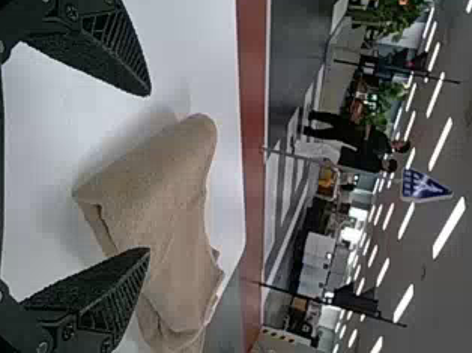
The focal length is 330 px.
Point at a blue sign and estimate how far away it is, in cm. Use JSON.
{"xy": [421, 190], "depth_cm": 320.4}
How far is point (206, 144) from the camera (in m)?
0.371
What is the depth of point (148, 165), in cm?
31.4
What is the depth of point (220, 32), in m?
0.463
